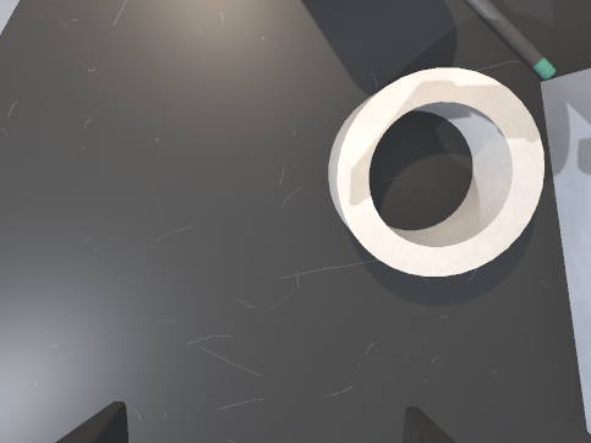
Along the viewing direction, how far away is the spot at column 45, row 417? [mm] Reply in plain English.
Measured from the camera, the spot at column 45, row 417 is 291 millimeters away.

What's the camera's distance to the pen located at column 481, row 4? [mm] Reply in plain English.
Looking through the camera, the pen located at column 481, row 4 is about 245 millimeters away.

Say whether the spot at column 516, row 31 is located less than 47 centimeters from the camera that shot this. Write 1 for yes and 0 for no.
1

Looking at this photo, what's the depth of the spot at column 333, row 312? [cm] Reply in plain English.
From the lens, the spot at column 333, row 312 is about 28.2 centimeters away.

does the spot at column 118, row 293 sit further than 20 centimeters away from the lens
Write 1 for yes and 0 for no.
1

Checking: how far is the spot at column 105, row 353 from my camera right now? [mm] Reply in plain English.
In camera coordinates, the spot at column 105, row 353 has a depth of 284 millimeters.

